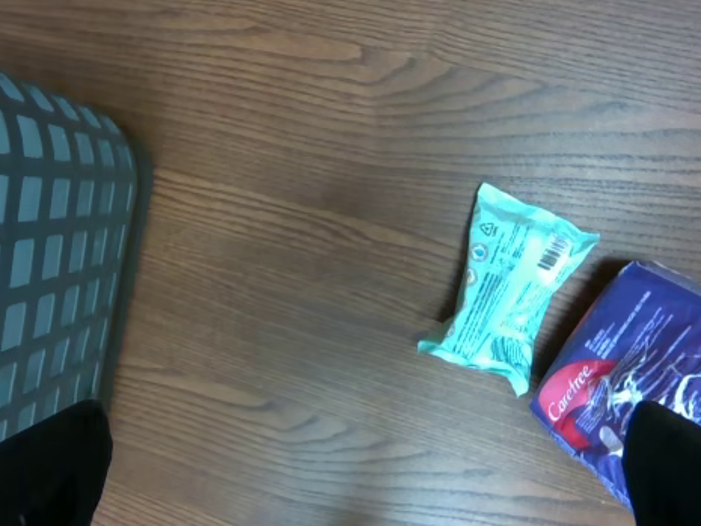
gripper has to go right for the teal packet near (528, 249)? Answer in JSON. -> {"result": true}
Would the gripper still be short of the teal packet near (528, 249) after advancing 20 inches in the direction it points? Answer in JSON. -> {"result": false}
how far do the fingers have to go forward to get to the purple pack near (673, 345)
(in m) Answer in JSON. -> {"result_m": 0.150}
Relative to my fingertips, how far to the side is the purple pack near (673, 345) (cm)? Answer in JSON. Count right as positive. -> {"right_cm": 17.5}
